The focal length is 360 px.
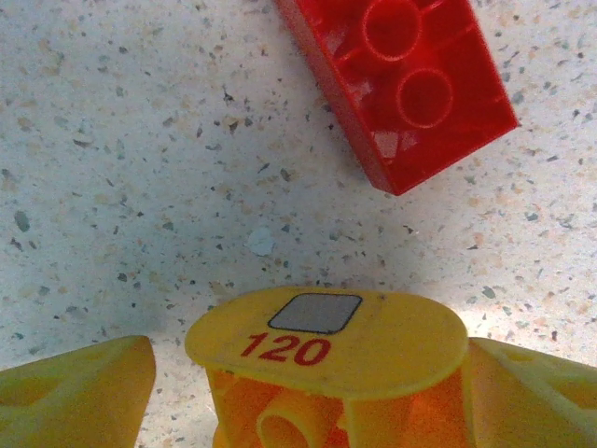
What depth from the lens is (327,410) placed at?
0.228ft

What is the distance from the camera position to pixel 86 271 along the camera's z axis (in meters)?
0.100

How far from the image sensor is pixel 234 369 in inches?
2.73

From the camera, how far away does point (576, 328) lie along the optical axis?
118 millimetres

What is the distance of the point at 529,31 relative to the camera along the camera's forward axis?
98mm

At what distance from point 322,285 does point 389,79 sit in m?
0.058

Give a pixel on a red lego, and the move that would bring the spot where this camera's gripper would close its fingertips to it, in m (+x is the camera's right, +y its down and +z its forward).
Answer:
(401, 84), offset (0.021, -0.064, -0.017)

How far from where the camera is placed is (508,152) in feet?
0.342

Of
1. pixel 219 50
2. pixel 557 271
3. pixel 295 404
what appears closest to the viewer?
pixel 295 404

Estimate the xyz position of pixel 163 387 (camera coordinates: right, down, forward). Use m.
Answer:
(-0.041, 0.050, 0.109)

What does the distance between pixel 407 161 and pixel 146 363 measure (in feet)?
0.261

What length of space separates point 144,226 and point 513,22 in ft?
0.376

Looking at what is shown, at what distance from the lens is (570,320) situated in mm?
117

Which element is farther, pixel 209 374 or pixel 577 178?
pixel 577 178

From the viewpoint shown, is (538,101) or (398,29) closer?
(398,29)

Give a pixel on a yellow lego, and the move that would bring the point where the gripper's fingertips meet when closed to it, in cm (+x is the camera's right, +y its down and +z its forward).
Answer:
(326,327), offset (0.5, -1.2, -1.5)

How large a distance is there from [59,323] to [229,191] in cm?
6.2

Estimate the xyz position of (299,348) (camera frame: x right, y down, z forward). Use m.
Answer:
(0.000, 0.025, 0.071)

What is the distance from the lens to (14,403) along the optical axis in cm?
6.8
